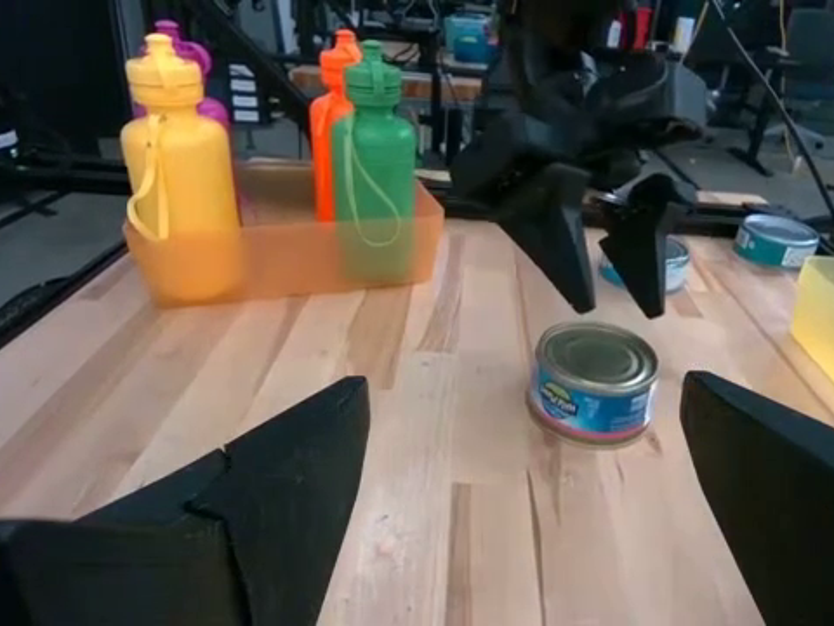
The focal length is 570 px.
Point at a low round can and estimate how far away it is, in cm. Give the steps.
Pixel: (596, 383)
Edge pixels: (533, 373), (653, 389)
Size in the image = √((653 − 533)² + (389 − 373)²) = 121 px
Physical size ≈ 7.6 cm
Distance from the camera = focal length × physical size ÷ size in the image = 570 × 7.6 ÷ 121 = 35.8 cm
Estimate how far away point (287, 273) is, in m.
0.47
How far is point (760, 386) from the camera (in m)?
0.42
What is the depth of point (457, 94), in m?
1.53
